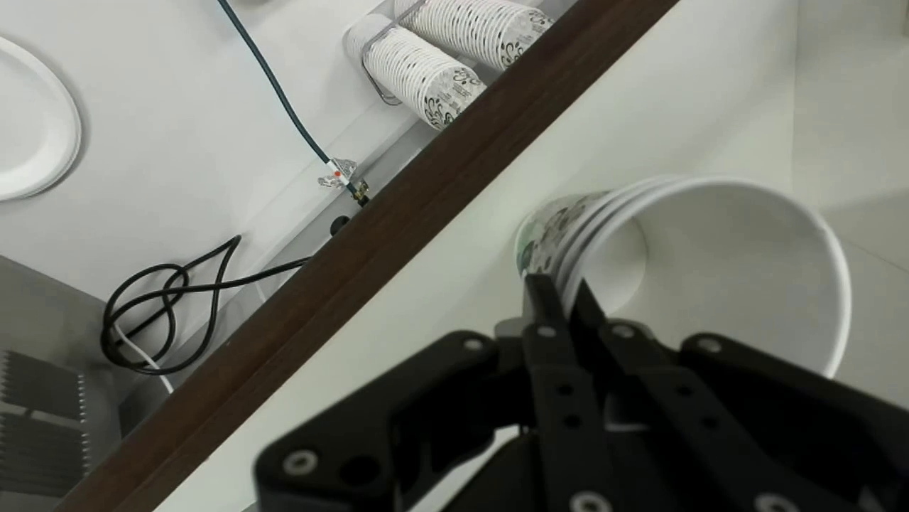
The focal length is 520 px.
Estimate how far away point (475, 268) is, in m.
0.29
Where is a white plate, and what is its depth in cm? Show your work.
Pixel: (39, 119)
Endpoints: (40, 61), (40, 191)
Apparent span = 191 - 61 = 130 px
True span ≈ 17.6 cm
Distance from the camera = focal length · true span / apparent span = 520 · 17.6 / 130 = 70.4 cm
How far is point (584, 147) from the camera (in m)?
0.28
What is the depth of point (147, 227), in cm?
84.5
